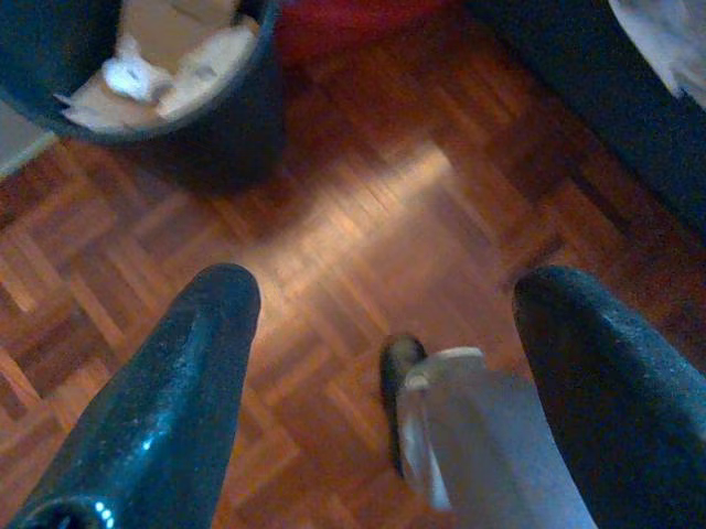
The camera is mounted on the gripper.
Which is closest to the camera between the dark parquet floor @ (330,252) and point (571,443)? Answer in a sentence. Answer: Point (571,443) is the nearer one.
What's the z-distance of point (694,89) from the camera? Tell me briefly. Answer: Estimated at 457 mm.
What distance separates the dark parquet floor @ (330,252) from point (571,443)? Answer in a sentence. Answer: They're about 566 mm apart.
Which is nearer to the camera, would you say: point (307,137) or point (107,44)? Tell me briefly. Answer: Point (107,44), by the look of it.
Of point (516,116) and point (669,50), which lies nearer to the camera? Answer in a sentence. Answer: I'd say point (669,50).
What is the distance between the camera and point (96,186)? Tell me briefly. Answer: Roughly 654 mm from the viewpoint.
Length of the straight line joining point (669,50) and point (516,116)? Answer in a sentence. Answer: It comes to 230 mm.
